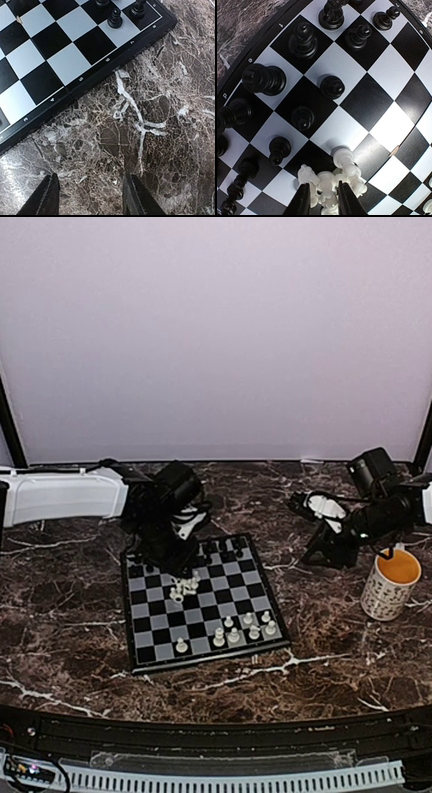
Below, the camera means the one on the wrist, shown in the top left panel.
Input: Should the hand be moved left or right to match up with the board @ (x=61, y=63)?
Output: left
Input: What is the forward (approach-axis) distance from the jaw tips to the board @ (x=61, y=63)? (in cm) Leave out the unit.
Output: 12.3
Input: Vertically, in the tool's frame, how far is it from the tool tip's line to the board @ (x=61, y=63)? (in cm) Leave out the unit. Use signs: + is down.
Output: -1.7
